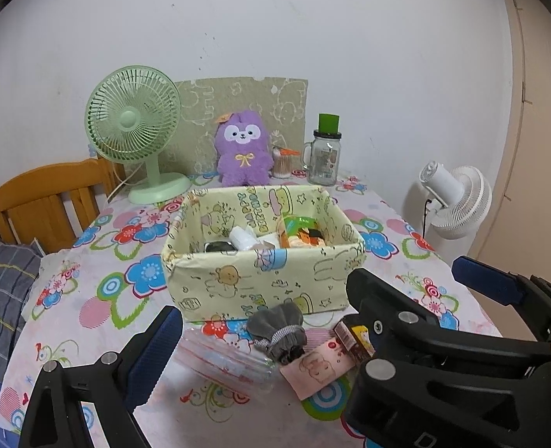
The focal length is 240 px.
- Now find how far the spot at (281, 315) is from the spot at (289, 61). Give it in centimetres. Return JSON.
- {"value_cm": 64.6}
- I need to know if the spot at (420, 207) is closer than 70 centimetres to the camera. Return JSON.
- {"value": false}
- So how far away from us is the spot at (288, 406) in this picture? Give it in centimetres. Return JSON.
- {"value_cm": 16.8}
- Is the spot at (281, 315) less than 10 centimetres away from where the picture was taken? Return JSON.
- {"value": false}
